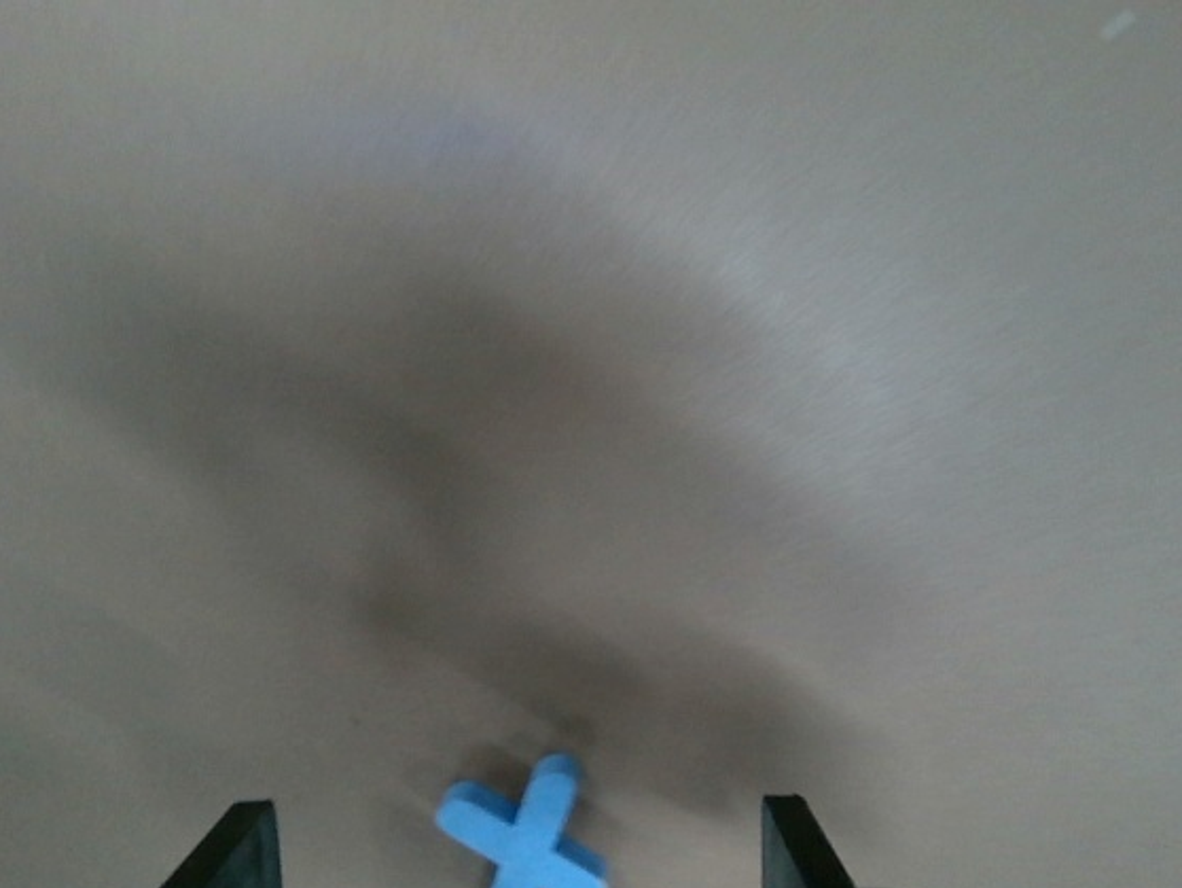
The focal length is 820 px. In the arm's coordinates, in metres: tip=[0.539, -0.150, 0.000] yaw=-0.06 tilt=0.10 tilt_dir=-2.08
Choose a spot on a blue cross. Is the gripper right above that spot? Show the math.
Blue cross: at (524, 850)
Going straight down, the gripper lands at: (524, 802)
Gap right in the picture ≈ 0.000 m
Gap up in the picture ≈ -0.011 m
Picture right, in the arm's axes = (cos(yaw), sin(yaw)) = (cos(-0.06), sin(-0.06)) = (0.998, -0.060)
Picture up, in the arm's axes = (-sin(yaw), cos(yaw)) = (0.060, 0.998)
Move = gap right × picture right + gap up × picture up = 0.000 × (0.998, -0.060) + (-0.011) × (0.060, 0.998) = (-0.001, -0.011) m
Goal = tip + move = (0.539, -0.150) + (-0.001, -0.011) = (0.538, -0.161) m
Distance to move = √((-0.001)² + (-0.011)²) = 0.011 m
Lined up (within 0.02 m)? 0.011 < 0.02, so yes
